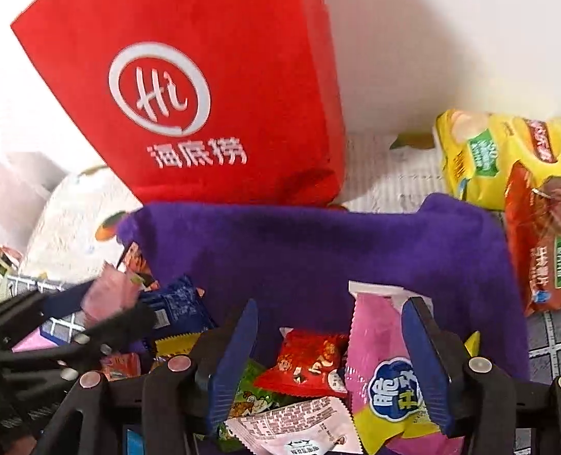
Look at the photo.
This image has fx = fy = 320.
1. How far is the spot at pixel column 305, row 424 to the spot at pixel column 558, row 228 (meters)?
Approximately 0.218 meters.
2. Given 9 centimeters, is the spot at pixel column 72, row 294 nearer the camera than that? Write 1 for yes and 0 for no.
0
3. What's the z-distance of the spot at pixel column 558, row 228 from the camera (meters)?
Approximately 0.163 meters.
